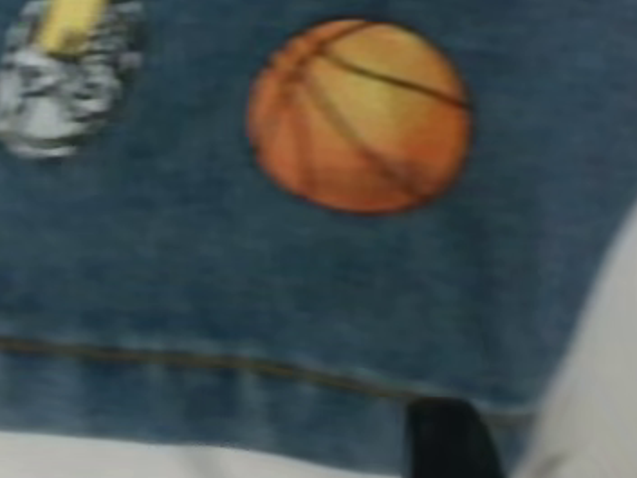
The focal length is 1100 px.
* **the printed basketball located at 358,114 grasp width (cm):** 3
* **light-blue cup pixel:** No light-blue cup visible.
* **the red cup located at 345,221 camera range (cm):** Can't see any red cup.
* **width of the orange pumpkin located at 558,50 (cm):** Not in view.
